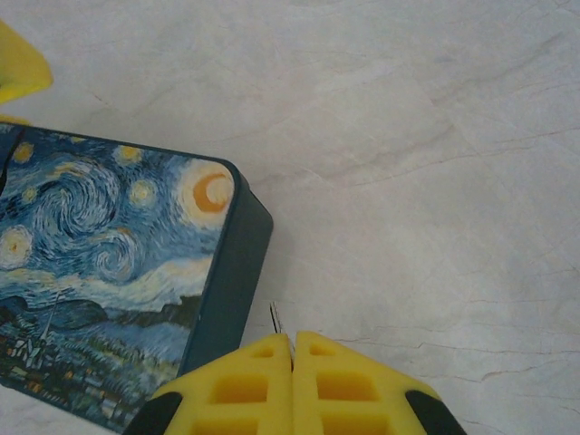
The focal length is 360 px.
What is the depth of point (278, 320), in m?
0.221
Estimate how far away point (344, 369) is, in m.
0.072
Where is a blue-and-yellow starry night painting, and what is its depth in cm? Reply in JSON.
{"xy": [111, 226], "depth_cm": 17.6}
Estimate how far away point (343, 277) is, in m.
0.221
